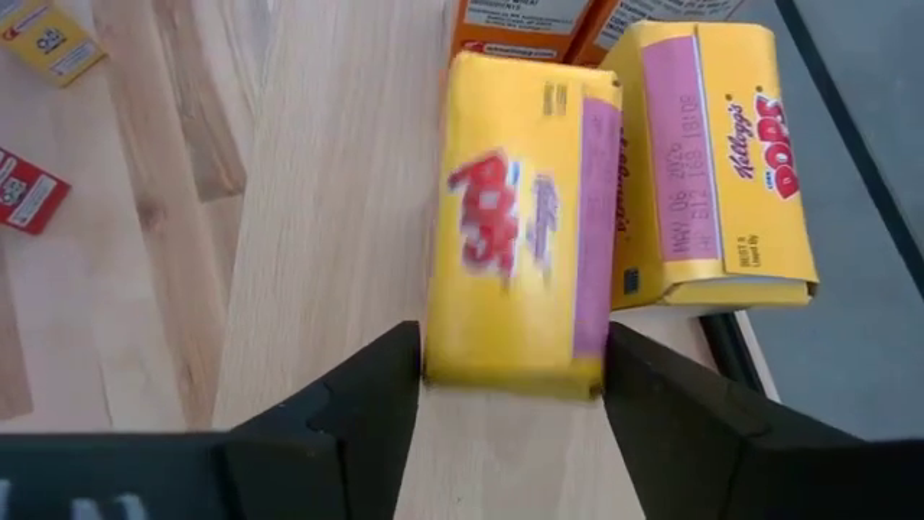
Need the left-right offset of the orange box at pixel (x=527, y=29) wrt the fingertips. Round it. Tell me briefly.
1 centimetre to the right, approximately.

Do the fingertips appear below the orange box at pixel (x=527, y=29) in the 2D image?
Yes.

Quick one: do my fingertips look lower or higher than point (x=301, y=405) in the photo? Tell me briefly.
The fingertips are higher in the photo.

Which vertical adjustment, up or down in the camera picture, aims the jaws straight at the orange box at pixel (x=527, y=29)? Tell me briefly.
Needs to go up.

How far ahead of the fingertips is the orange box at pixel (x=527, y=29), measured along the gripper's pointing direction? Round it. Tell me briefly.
About 8 centimetres.

